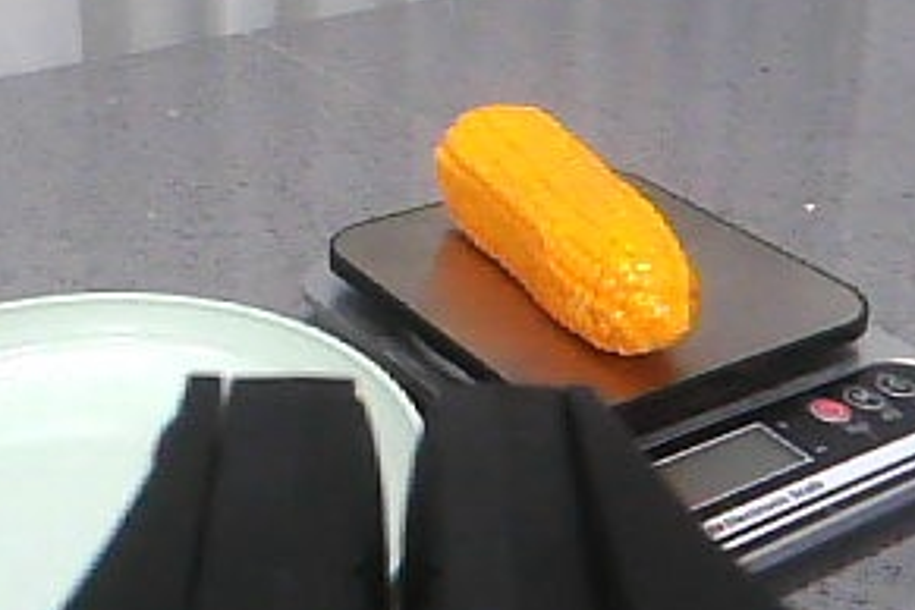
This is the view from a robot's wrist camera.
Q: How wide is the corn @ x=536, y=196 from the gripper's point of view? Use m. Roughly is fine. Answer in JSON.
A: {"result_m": 0.05}
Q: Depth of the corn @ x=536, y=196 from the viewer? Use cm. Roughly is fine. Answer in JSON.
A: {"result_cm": 48}
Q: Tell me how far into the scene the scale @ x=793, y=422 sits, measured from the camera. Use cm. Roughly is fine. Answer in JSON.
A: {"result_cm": 45}
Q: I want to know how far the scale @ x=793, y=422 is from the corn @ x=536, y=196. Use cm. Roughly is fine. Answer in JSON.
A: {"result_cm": 10}
